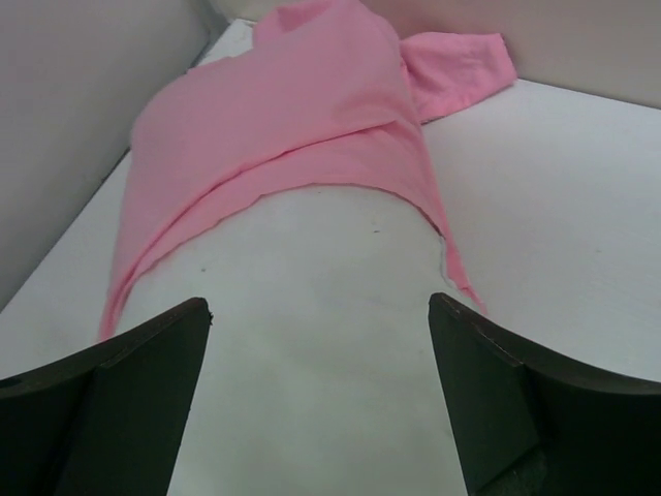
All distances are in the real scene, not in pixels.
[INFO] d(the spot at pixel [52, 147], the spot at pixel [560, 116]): 0.735 metres
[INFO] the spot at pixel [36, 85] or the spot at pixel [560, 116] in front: the spot at pixel [560, 116]
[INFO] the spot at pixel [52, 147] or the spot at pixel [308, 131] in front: the spot at pixel [308, 131]
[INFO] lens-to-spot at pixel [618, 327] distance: 0.332 metres
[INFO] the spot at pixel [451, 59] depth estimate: 0.480 metres
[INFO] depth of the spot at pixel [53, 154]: 0.663 metres
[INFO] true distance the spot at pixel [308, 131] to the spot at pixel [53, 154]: 0.562 metres
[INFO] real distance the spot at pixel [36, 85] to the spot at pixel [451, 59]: 0.600 metres
